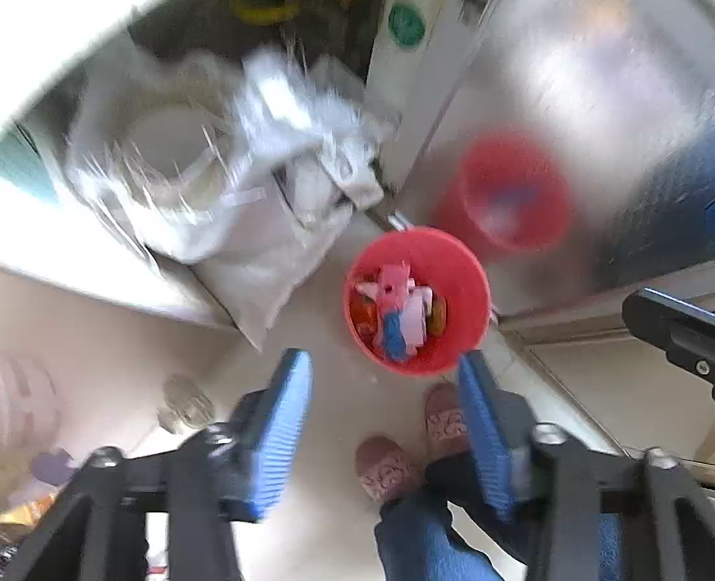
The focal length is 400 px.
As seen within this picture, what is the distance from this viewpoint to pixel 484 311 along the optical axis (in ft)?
1.811

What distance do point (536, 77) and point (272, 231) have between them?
0.434m

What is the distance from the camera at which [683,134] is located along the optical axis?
0.627 ft

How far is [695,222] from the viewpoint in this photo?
0.764 ft

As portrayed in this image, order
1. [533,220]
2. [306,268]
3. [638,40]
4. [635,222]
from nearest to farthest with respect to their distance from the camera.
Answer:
1. [638,40]
2. [635,222]
3. [533,220]
4. [306,268]

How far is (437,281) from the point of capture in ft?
2.213

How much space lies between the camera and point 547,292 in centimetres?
53.3

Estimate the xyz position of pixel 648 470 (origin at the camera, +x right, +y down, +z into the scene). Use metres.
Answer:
(0.061, 0.041, 0.061)

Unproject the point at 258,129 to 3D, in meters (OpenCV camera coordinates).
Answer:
(-0.074, -0.115, 0.265)

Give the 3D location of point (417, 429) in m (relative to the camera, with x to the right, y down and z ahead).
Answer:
(0.112, 0.267, 0.718)

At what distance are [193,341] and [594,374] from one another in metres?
0.716

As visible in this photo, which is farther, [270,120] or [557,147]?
[557,147]

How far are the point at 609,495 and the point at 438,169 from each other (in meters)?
0.493

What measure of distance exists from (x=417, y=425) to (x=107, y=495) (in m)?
0.709

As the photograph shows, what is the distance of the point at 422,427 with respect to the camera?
720mm

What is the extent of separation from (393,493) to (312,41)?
0.712m

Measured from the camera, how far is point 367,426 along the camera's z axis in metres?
0.711

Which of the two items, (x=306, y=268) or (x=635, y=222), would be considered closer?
(x=635, y=222)

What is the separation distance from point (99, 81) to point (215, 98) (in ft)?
0.355

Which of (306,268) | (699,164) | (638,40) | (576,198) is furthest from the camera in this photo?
(306,268)

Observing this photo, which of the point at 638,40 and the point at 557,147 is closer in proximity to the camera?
the point at 638,40

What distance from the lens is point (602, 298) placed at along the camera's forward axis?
0.431 meters

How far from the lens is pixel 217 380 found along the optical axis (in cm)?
69.1
